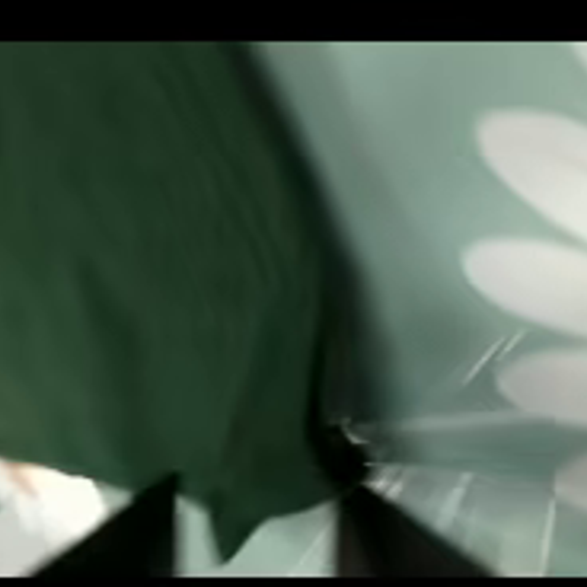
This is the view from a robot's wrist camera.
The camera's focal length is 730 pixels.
How far away from the viewer does pixel [464, 154] sit in cm?

As far as I can tell, pixel [464, 154] is 11.4 centimeters from the camera.

please estimate depth for pixel [445, 237]
(Unit: cm)

From where the picture was taken, pixel [445, 237] is about 12.4 centimeters away.

Depth of pixel [355, 393] from the viewer in cm?

Looking through the camera, pixel [355, 393] is about 15.8 centimeters away.

Can you see whether pixel [352, 320] or pixel [314, 90] is farther from the camera?

Of the two, pixel [352, 320] and pixel [314, 90], the farther is pixel [352, 320].

depth from camera for pixel [409, 151]
(Unit: cm)

The estimated depth of pixel [409, 151] from the camera is 11.9 centimeters.

Give me the depth of pixel [425, 253]. (Unit: cm)

The z-distance from the camera to pixel [425, 253] is 12.8 centimeters.

